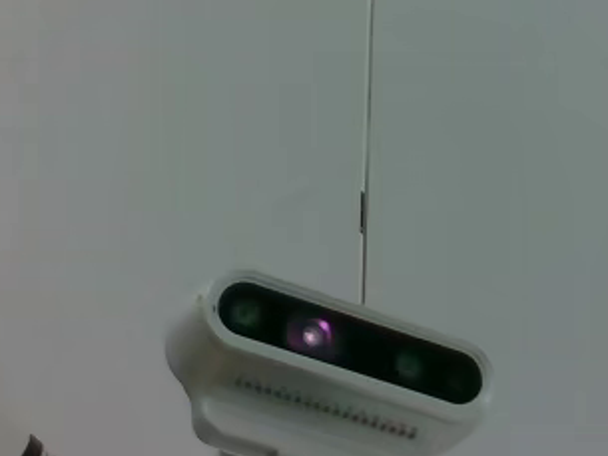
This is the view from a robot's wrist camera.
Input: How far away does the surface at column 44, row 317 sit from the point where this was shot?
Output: The camera is 728 mm from the surface at column 44, row 317.
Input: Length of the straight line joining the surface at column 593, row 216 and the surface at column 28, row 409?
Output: About 354 mm, straight-line.
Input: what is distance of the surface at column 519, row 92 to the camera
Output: Close to 715 mm.
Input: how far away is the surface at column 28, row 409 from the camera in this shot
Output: It's about 732 mm away.
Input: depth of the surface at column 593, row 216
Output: Its depth is about 720 mm.
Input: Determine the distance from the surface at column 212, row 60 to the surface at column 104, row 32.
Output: Around 64 mm, point to point.
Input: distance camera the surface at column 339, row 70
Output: 715 mm or so.
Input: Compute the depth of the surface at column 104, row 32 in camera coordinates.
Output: The camera is 715 mm from the surface at column 104, row 32.
